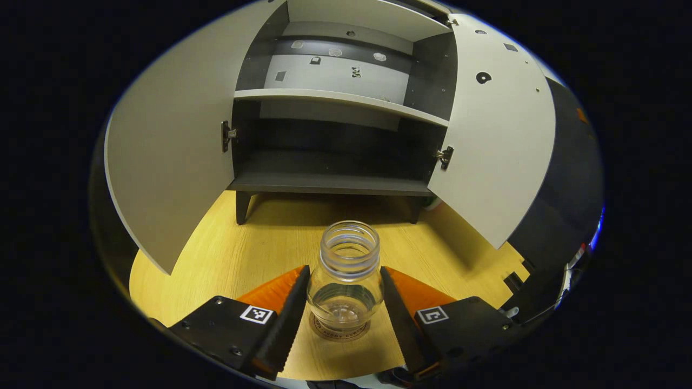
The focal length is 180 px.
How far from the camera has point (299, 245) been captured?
1.067ft

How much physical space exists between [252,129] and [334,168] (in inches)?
10.18

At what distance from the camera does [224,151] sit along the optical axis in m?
0.214

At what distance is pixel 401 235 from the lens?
390 mm

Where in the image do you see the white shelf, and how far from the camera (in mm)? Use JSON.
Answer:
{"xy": [340, 100], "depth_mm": 244}

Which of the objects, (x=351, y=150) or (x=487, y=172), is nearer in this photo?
(x=487, y=172)

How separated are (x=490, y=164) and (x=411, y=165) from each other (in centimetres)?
24.7

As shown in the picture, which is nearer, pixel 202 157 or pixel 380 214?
pixel 202 157

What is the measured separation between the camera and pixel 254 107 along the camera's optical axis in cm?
34.3

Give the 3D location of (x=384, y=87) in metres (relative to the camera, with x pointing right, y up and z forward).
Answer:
(0.126, 0.409, 0.448)

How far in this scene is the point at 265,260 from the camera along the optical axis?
27.7cm

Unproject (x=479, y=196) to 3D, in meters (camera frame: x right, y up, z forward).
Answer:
(0.230, 0.001, 0.233)

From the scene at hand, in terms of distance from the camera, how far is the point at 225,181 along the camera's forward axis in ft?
0.779

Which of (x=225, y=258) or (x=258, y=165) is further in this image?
(x=258, y=165)

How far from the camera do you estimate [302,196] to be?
1.566ft

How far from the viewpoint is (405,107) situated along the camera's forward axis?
0.859 feet

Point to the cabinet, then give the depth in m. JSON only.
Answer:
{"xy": [330, 183], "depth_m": 0.317}

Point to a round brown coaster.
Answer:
[324,331]

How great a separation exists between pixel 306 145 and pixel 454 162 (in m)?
0.413

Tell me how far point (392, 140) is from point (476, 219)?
15.96 inches
